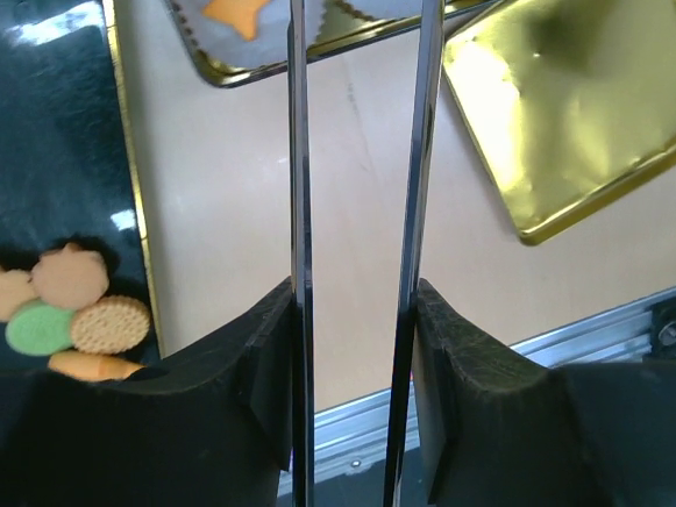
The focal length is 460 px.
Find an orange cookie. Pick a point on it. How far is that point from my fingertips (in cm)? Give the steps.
Where the fingertips would meet: pixel (357, 284), depth ~ 14.9 cm
Orange cookie: pixel (68, 277), depth ~ 28.0 cm
Ahead = object depth - fingertip depth = 28.0 - 14.9 = 13.1 cm
Right of the fingertips ~ -18.6 cm
Down from the fingertips ~ 1.0 cm
Distance = sqrt(ahead**2 + right**2 + down**2) = sqrt(13.1**2 + (-18.6)**2 + 1.0**2) = 22.8 cm
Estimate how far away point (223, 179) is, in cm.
29.4
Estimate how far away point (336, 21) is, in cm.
24.4
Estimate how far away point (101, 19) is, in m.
0.24
